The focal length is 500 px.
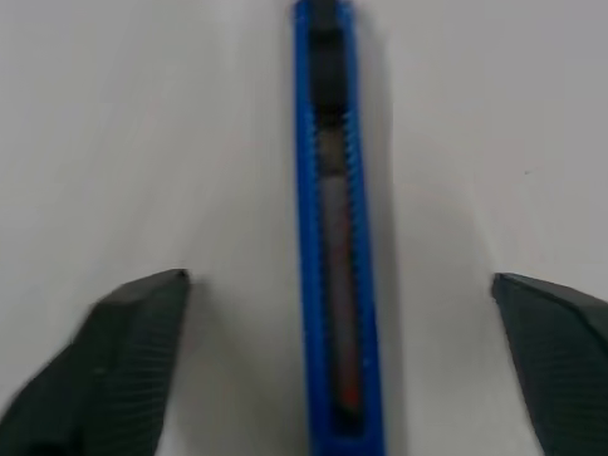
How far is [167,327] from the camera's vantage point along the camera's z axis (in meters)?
0.085

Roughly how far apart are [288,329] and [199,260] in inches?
0.93

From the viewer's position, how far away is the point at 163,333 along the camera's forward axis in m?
0.084

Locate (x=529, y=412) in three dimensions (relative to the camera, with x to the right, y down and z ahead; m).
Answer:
(0.039, 0.032, 0.085)

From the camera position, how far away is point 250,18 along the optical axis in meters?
0.115

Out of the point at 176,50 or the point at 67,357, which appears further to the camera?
the point at 176,50

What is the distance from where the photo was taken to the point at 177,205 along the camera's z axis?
0.107 m

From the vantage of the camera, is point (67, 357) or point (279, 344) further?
point (279, 344)

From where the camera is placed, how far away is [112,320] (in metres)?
0.073

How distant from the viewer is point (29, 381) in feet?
0.208

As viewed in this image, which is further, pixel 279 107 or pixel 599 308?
pixel 279 107

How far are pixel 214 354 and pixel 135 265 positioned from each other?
0.025m

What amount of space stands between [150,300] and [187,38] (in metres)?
0.065

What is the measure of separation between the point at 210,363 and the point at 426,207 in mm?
57

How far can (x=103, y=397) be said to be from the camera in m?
0.063

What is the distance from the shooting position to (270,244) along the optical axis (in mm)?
105

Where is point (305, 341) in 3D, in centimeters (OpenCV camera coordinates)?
(0.0, 2.2, 9.5)

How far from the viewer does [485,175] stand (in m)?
0.110

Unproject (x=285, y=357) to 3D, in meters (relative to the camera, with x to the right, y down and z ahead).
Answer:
(-0.004, 0.027, 0.101)
